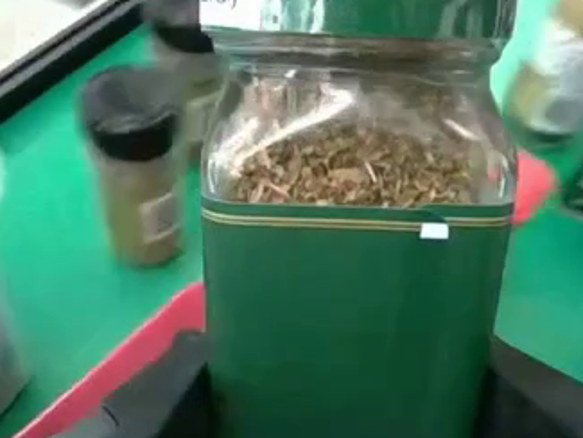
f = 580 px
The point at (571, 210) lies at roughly 15.4 in from the camera.
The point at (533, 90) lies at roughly 15.8 in from the camera.
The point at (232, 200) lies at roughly 3.0 in from the camera.
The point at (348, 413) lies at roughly 3.2 in from the camera.
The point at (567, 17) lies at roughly 14.2 in from the camera.
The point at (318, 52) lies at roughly 2.9 in from the camera.
